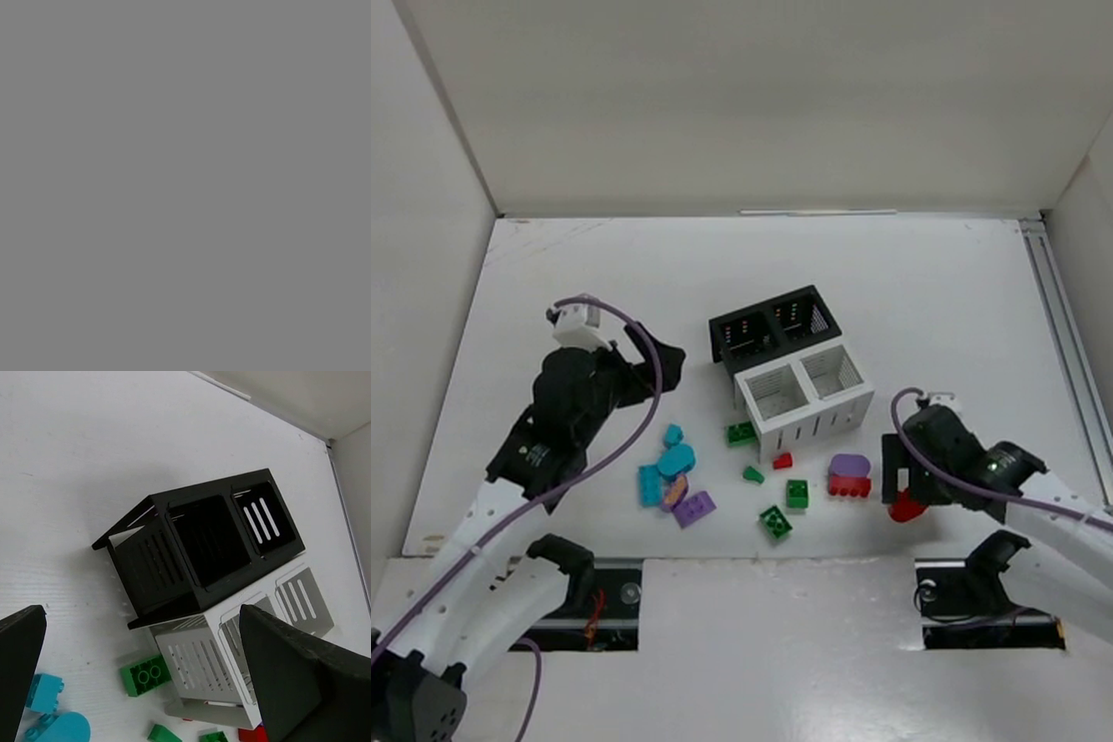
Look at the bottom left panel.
Query: The green brick near (x=146, y=676) — real length? Use a full sentence.
Result: The actual length of the green brick near (x=146, y=676) is close to 5.1 centimeters.
Query: how wide would u say the green brick near (x=146, y=676) is
Use a full sentence.
Result: The span of the green brick near (x=146, y=676) from edge to edge is 3.3 centimeters.
Query: Let me know the depth of the white bin near (x=201, y=659). Use a full sentence.
Result: In camera coordinates, the white bin near (x=201, y=659) has a depth of 31.4 centimeters.
Query: How far back from the lens is the green brick near (x=146, y=676)? Use a full sentence.
Result: Along the camera's viewing axis, the green brick near (x=146, y=676) is 35.3 centimeters out.
